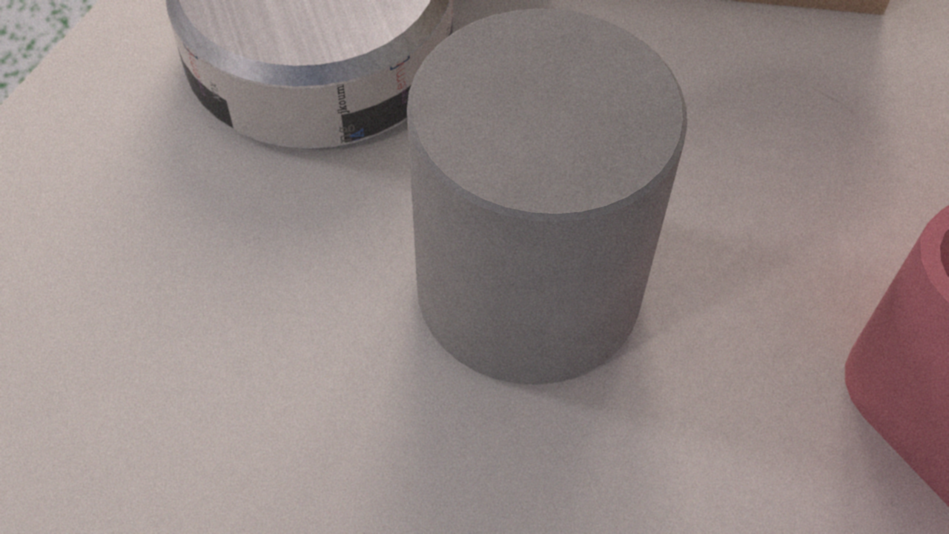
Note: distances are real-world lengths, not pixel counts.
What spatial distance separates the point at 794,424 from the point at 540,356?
0.069 metres

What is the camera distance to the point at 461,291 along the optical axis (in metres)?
0.267

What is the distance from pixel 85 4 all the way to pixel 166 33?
1.063 m

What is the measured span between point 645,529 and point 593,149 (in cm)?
9.7

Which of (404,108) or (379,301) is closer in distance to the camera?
(379,301)

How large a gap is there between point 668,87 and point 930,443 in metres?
0.109

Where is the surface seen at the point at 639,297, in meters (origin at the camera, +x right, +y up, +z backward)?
(0.042, -0.008, -0.286)

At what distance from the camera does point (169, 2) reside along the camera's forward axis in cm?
32.5

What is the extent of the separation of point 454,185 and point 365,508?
0.089 metres

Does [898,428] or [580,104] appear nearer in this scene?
[580,104]

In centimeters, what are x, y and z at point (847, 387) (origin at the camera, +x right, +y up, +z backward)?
(9.8, -3.2, -29.5)

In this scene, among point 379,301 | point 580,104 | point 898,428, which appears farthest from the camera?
point 379,301

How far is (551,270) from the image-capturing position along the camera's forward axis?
0.812 ft

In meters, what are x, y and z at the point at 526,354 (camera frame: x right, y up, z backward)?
(0.013, -0.022, -0.280)

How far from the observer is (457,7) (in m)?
0.371

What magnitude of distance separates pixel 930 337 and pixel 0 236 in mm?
248

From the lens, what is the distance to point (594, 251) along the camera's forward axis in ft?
0.801

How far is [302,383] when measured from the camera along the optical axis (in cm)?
29.4

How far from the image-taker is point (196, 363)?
0.975 feet

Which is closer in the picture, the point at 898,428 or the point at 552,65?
the point at 552,65

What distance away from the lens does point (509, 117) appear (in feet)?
0.807

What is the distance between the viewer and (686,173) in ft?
1.097

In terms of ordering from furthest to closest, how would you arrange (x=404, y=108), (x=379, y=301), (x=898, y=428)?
1. (x=404, y=108)
2. (x=379, y=301)
3. (x=898, y=428)
